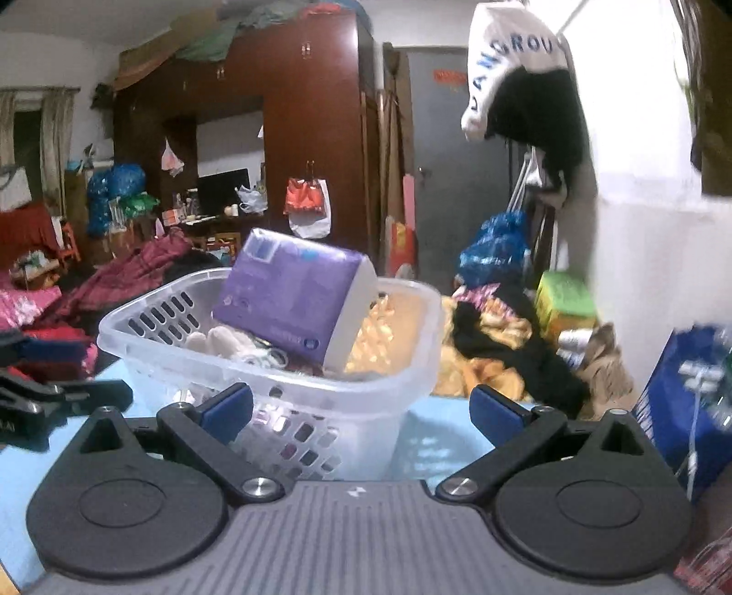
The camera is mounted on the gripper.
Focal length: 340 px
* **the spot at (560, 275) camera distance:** 3 feet
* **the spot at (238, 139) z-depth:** 9 feet
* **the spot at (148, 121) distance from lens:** 8 feet
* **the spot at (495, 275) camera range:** 5 feet
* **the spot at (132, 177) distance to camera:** 8 feet
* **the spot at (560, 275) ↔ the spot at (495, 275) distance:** 1 foot
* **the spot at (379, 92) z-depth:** 8 feet
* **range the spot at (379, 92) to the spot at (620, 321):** 8 feet
